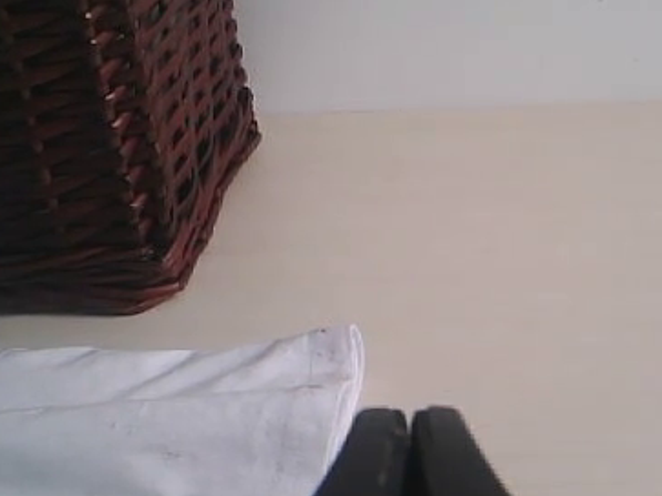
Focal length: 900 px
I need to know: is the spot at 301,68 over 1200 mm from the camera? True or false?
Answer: false
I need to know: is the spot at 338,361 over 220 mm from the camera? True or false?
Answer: true
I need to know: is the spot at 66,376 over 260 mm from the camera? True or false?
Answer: true
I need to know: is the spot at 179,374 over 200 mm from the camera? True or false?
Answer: true
